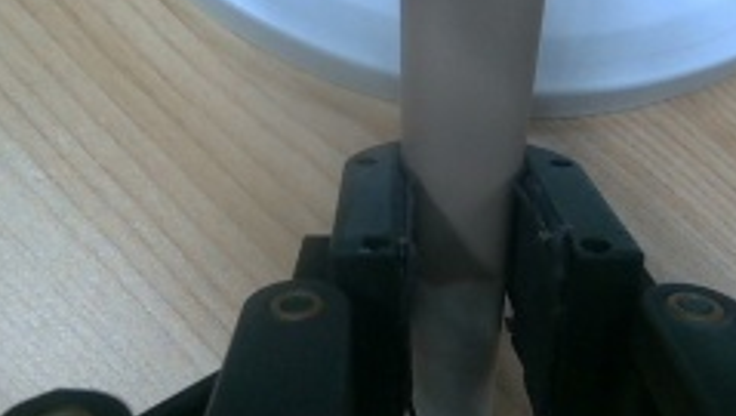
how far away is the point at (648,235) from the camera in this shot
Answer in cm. 13.2 cm
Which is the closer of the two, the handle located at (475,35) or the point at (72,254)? the handle located at (475,35)
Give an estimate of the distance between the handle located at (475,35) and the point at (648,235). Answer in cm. 7.6 cm
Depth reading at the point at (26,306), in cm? 12.8 cm
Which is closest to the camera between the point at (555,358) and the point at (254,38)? the point at (555,358)
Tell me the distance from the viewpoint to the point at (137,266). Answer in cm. 13.0 cm
